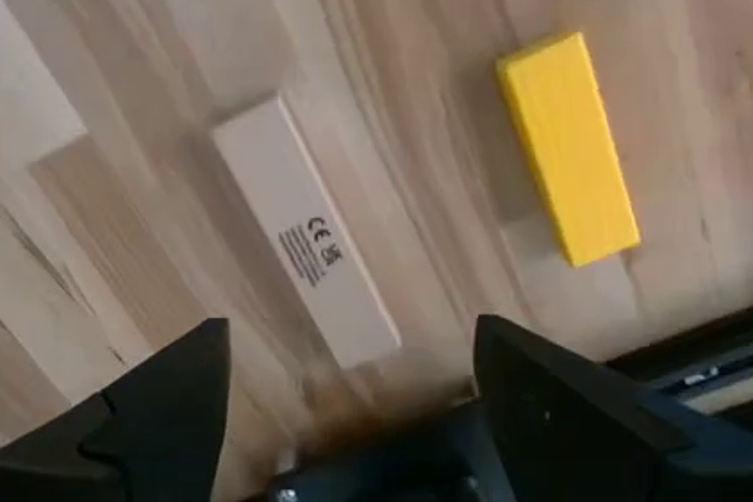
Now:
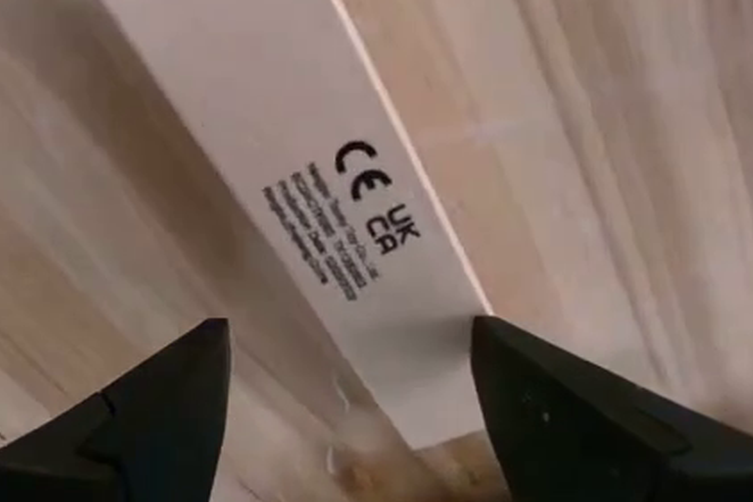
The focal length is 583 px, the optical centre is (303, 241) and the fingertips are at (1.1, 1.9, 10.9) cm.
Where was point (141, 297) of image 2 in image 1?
[213, 285]
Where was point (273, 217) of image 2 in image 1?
[281, 245]
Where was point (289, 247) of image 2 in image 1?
[287, 259]
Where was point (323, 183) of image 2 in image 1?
[303, 233]
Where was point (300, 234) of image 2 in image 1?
[292, 254]
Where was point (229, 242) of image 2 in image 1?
[258, 257]
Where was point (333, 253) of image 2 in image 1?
[306, 263]
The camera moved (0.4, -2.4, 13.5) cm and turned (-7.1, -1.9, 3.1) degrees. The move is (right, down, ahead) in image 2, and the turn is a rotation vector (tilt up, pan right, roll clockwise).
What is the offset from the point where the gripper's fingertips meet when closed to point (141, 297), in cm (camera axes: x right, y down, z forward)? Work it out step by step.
Same point in image 1: (213, 285)
Lens distortion: small
Without the rotation = (213, 285) rotated by (7.1, 1.9, -3.1) degrees = (233, 217)
Parallax in x = 233 - 141 = 92 px
Pixels from centre = 233 - 303 = -70 px
Depth = (focal length * move right - pixels from centre * move ahead) / parallax = (583 * 0.4 - (-70) * 13.5) / 92 = (233.2 - (-945)) / 92 = 1178.2 / 92 = 12.8 cm
Right of the camera = (x - centre x) * depth / focal length = (141 - 303) * 12.8 / 583 = -3.6 cm
Down from the camera = (y - centre y) * depth / focal length = (297 - 241) * 12.8 / 583 = 1.2 cm
Offset = (right, down, depth) - fingertips = (-3.6, 1.2, 12.8) - (1.1, 1.9, 10.9) = (-4.7, -0.7, 1.9) cm
Would the fingertips close on that exact spot? no
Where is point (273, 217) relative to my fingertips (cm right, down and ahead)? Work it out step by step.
Same point in image 1: (281, 245)
Lens distortion: small
Without the rotation = (281, 245) rotated by (7.1, 1.9, -3.1) degrees = (299, 173)
Parallax in y = 173 - 217 = -44 px
Pixels from centre = 173 - 241 = -68 px
Depth = (focal length * move down - pixels from centre * move ahead) / parallax = (583 * (-2.4) - (-68) * 13.5) / (-44) = (-1399.2 - (-918)) / (-44) = -481.2 / (-44) = 10.9 cm
Right of the camera = (x - centre x) * depth / focal length = (273 - 303) * 10.9 / 583 = -0.6 cm
Down from the camera = (y - centre y) * depth / focal length = (217 - 241) * 10.9 / 583 = -0.4 cm
Offset = (right, down, depth) - fingertips = (-0.6, -0.4, 10.9) - (1.1, 1.9, 10.9) = (-1.7, -2.3, 0.0) cm
Would the fingertips close on that exact spot? no
